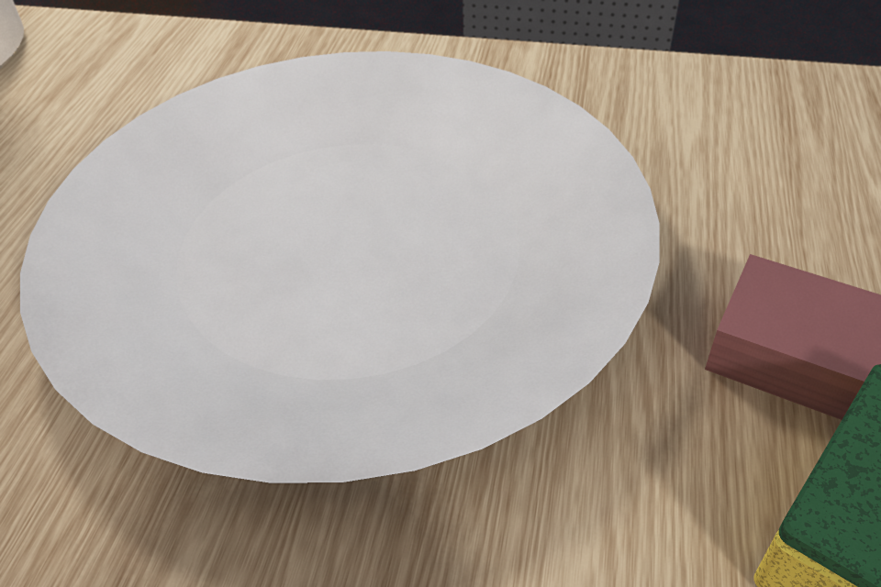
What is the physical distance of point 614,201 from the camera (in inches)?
11.05

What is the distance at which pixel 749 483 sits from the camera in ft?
0.730

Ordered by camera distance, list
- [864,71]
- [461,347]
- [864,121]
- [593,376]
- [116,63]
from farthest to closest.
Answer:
[116,63], [864,71], [864,121], [461,347], [593,376]

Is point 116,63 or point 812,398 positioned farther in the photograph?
point 116,63

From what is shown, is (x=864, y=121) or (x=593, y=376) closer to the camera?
(x=593, y=376)

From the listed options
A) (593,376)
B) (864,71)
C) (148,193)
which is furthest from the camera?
(864,71)

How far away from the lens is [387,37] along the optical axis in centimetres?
39.4

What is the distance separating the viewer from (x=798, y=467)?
22.6cm

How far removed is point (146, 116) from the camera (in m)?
0.320

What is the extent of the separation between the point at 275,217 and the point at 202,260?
31 mm

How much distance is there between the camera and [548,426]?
23.8 centimetres

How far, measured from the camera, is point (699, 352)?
0.255 metres

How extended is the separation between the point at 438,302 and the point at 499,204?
53mm

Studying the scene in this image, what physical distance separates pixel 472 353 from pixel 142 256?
0.119 m

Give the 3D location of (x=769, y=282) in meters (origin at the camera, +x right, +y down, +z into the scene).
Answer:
(0.099, -0.003, 0.249)

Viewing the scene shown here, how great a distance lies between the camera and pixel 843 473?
19.0 centimetres

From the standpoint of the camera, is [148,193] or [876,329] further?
[148,193]

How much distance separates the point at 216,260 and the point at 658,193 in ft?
0.530

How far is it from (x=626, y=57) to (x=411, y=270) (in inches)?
6.58

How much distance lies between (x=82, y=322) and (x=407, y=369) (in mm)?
100

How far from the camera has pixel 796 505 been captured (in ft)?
0.606

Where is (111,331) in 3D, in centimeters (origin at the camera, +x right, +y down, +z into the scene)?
(-10.0, 1.2, 25.1)

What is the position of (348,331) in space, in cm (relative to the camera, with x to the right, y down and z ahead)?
(-2.9, 1.2, 26.0)
